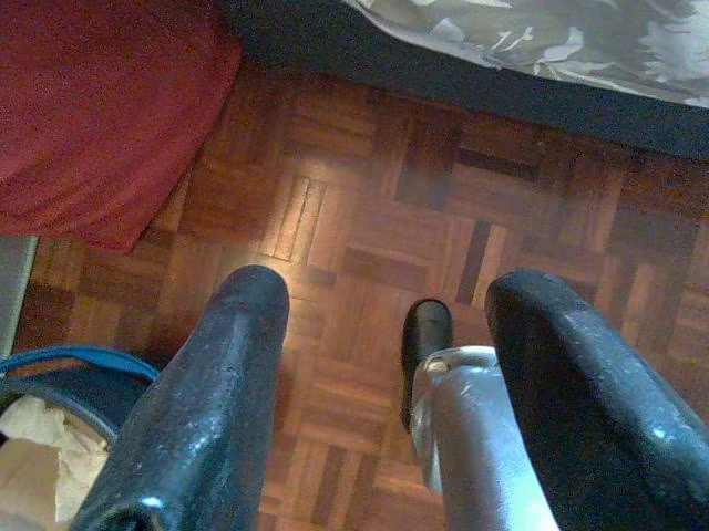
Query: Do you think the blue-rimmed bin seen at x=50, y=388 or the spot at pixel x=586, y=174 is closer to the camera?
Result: The blue-rimmed bin seen at x=50, y=388 is nearer.
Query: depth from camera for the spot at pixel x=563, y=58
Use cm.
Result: It's about 43.1 cm away.
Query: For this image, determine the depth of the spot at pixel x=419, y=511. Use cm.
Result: 66.4 cm, roughly.
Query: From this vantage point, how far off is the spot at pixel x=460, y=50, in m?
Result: I'd estimate 0.454 m.
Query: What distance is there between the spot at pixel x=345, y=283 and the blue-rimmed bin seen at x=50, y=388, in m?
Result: ~0.379 m
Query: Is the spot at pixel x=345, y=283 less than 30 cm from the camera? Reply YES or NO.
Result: NO
